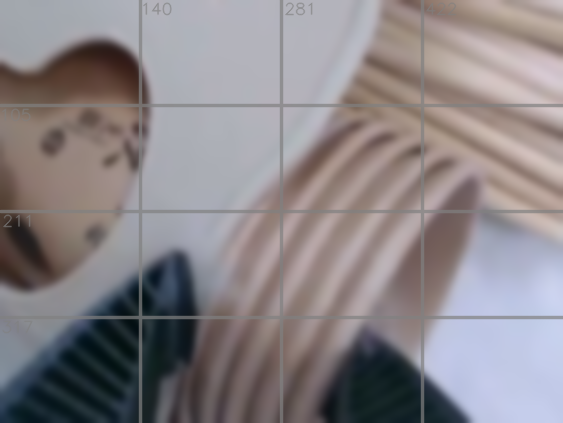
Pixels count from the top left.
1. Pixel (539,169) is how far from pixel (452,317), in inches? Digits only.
1.7
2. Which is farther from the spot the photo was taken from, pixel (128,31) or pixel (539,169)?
pixel (539,169)
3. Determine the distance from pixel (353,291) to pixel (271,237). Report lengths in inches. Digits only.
0.7
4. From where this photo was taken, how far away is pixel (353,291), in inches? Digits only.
4.6
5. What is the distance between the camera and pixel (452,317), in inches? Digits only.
7.6
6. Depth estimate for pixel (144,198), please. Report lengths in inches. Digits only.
5.5
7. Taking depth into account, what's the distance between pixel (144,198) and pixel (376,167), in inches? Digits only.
1.7
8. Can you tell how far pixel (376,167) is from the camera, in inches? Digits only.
5.0
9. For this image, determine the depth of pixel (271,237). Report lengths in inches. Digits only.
4.9
